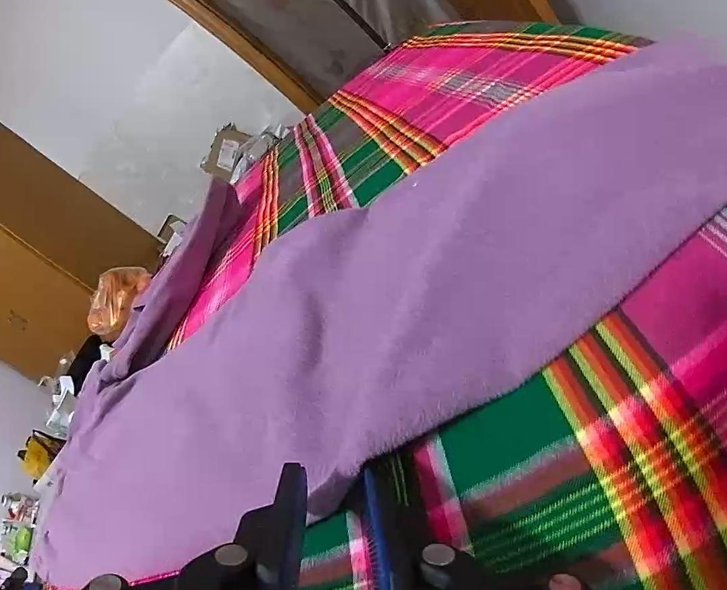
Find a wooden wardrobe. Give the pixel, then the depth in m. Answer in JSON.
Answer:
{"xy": [3, 244], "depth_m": 1.165}

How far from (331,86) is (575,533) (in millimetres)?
2031

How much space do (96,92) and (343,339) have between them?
6.368ft

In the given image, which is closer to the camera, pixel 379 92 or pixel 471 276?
pixel 471 276

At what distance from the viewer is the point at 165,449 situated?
232mm

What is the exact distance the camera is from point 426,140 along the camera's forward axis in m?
0.268

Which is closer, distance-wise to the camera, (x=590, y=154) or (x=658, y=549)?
(x=658, y=549)

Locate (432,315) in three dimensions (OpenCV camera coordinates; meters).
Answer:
(0.024, 0.007, 0.140)

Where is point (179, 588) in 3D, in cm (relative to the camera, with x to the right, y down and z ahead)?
(-3.3, 5.1, 5.5)

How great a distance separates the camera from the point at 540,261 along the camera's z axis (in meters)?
0.128

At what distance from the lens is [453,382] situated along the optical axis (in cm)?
12.4

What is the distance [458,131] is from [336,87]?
1.807 metres

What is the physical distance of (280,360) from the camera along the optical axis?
184mm

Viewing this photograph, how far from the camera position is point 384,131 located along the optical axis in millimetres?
340

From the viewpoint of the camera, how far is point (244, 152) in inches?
60.68

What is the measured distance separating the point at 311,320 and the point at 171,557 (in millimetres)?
137

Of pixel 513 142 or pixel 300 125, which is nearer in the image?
pixel 513 142

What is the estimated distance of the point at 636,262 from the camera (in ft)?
0.352
